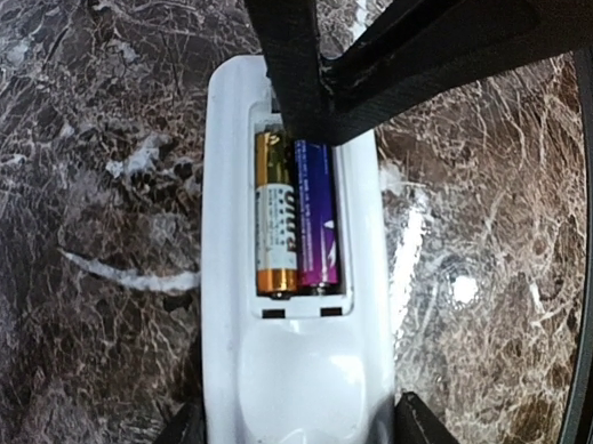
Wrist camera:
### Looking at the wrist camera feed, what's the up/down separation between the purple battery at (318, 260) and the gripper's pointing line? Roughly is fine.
I'd say 0.04 m up.

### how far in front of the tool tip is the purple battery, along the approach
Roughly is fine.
About 0.02 m.

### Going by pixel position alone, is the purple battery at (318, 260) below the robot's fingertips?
No.

